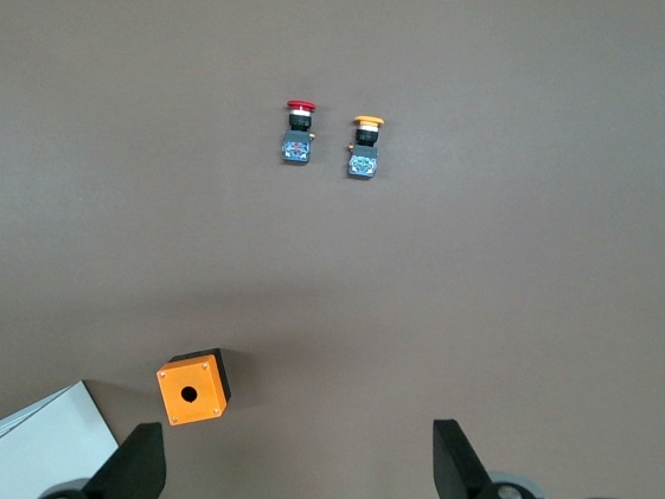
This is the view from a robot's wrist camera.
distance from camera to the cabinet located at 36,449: 52cm
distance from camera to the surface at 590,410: 67cm
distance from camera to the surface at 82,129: 63cm
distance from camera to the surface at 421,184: 63cm
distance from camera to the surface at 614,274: 65cm
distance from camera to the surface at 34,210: 64cm
